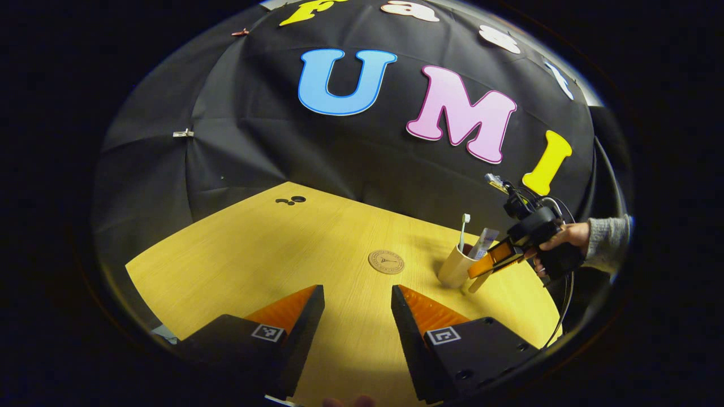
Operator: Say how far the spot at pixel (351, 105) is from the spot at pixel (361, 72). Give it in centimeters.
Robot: Just about 14.0 centimeters.
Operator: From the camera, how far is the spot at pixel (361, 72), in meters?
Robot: 0.419 meters.
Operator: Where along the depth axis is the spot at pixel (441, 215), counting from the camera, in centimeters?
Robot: Somewhere near 67.0 centimeters.
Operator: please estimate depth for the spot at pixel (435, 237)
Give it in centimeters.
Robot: 60.9 centimeters.
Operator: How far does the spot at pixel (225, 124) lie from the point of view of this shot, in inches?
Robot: It's roughly 18.6 inches from the lens.
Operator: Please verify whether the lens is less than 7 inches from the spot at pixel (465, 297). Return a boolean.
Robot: False
